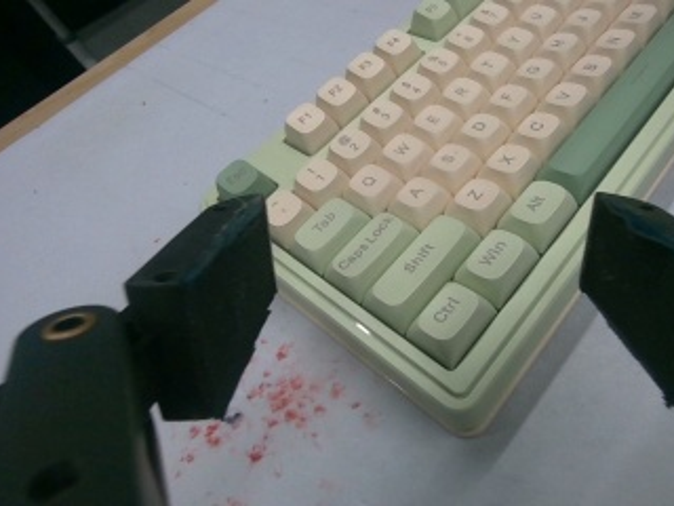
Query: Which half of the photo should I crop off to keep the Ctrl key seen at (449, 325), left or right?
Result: left
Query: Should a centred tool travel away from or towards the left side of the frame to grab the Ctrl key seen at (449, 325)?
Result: away from
